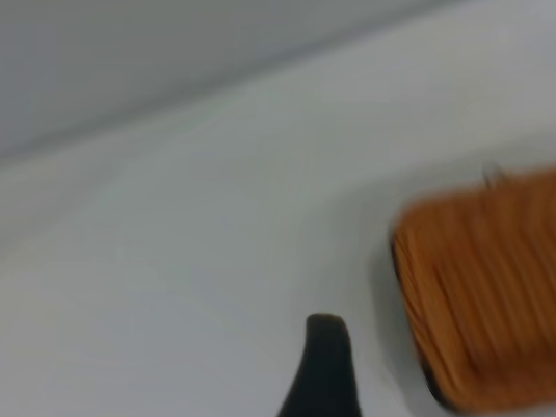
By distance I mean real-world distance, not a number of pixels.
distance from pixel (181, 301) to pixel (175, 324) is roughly 27 mm
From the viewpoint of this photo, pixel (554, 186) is 623 mm away.
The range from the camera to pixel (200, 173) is 764 mm.
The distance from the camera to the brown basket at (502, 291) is 628 mm.
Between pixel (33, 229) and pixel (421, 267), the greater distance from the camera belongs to pixel (33, 229).
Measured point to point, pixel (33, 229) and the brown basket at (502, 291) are 526 mm apart.
